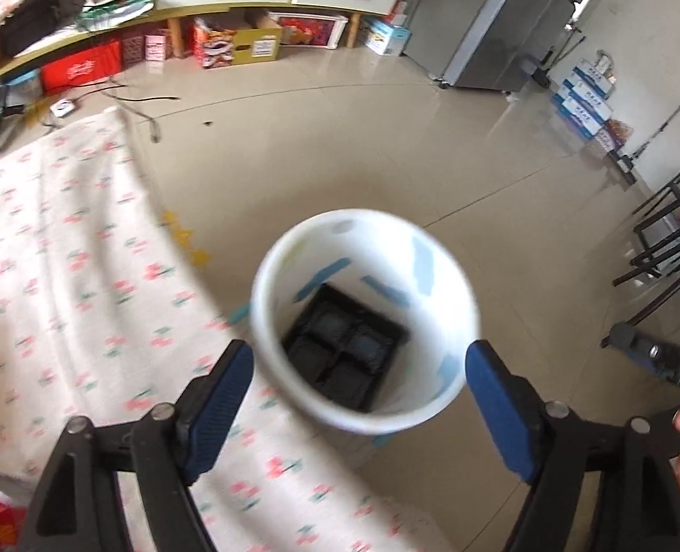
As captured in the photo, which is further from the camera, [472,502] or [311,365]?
[472,502]

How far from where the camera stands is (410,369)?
33.8 cm

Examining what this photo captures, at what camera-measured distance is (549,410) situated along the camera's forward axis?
0.219ft

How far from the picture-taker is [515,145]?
3.971 ft

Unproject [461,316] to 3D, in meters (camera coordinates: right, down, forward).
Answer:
(0.108, 0.037, 0.278)

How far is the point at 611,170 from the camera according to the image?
72.56 inches

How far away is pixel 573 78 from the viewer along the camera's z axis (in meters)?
1.960

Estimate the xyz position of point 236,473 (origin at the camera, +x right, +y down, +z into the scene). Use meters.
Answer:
(-0.062, 0.116, 0.159)

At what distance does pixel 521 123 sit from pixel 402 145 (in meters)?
1.029

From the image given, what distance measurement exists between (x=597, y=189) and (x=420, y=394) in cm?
193.5

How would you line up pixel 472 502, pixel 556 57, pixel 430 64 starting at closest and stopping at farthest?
pixel 472 502 → pixel 430 64 → pixel 556 57

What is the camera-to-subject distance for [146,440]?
60mm

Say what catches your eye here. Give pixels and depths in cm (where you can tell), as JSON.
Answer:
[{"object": "white bin", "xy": [286, 270]}, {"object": "cherry-print cloth", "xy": [55, 255]}, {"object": "black plastic tray", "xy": [344, 352], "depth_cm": 35.0}]

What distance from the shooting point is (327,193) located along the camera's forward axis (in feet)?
2.333

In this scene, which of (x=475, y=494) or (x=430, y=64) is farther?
(x=430, y=64)

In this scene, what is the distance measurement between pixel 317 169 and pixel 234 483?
2.278 feet

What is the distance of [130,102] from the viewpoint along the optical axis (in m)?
0.673

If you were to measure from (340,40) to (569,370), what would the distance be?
150.2 cm
